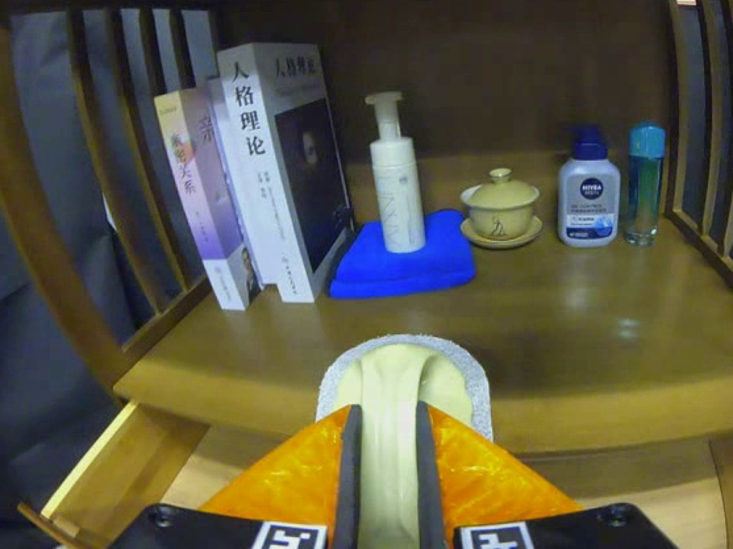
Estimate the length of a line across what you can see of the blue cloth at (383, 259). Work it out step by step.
Actual size: about 12.9 cm
Edges: (336, 268), (469, 244)
Size in pixels = sqrt((469 - 336)^2 + (268 - 244)^2) = 135 px
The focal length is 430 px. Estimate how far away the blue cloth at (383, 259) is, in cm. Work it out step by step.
Depth = focal length * actual size / size in pixels = 430 * 12.9 / 135 = 41.1 cm
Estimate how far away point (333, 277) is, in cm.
42.5
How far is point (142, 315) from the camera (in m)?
0.831
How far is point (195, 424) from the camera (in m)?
0.356
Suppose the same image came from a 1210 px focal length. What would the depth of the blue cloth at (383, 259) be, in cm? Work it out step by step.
Depth = focal length * actual size / size in pixels = 1210 * 12.9 / 135 = 115.6 cm
